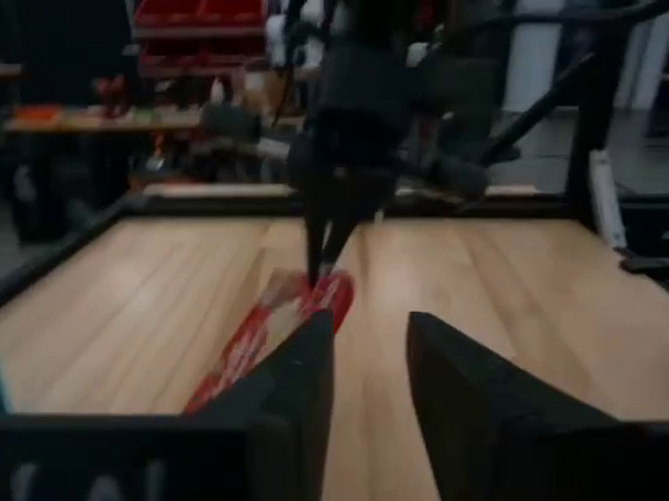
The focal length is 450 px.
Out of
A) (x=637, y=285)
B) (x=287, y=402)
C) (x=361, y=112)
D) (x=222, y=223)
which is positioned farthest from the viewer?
(x=222, y=223)

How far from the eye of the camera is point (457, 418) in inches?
2.92

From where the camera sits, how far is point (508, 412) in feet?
0.197

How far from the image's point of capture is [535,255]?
58.0 cm

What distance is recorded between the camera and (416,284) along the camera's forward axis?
0.511 meters

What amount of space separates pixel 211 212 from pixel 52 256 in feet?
0.777

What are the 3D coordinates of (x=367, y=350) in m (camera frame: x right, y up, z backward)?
(0.029, -0.088, -0.398)

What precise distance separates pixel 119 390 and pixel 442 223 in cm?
50.2

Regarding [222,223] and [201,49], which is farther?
[201,49]

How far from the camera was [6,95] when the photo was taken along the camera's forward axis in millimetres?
3524

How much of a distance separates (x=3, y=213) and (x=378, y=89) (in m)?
3.792

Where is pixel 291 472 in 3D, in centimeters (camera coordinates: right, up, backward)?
(-0.5, -2.5, -5.0)

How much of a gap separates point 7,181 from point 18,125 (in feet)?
1.139

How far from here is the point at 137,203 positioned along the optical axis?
0.741 m

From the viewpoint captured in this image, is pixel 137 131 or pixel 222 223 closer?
pixel 222 223

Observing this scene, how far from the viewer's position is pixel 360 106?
260 millimetres

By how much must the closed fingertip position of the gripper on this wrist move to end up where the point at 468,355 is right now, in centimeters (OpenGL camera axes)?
(1.3, 0.2, 3.1)

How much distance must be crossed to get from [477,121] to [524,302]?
9.476 feet

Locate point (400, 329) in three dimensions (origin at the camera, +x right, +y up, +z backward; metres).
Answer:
(0.063, -0.075, -0.429)

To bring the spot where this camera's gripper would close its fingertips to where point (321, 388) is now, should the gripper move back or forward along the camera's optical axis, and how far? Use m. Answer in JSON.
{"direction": "back", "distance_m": 0.036}

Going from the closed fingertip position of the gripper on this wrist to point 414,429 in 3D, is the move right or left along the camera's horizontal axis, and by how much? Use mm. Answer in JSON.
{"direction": "right", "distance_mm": 45}

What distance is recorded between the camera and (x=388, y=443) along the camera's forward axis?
0.300 metres

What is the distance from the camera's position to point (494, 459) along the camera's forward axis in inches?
2.46

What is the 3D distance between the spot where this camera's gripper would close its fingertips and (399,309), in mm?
360

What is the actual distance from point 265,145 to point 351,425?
200mm

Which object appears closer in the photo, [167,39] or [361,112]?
[361,112]

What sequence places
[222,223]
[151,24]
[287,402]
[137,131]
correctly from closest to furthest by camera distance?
[287,402]
[222,223]
[137,131]
[151,24]
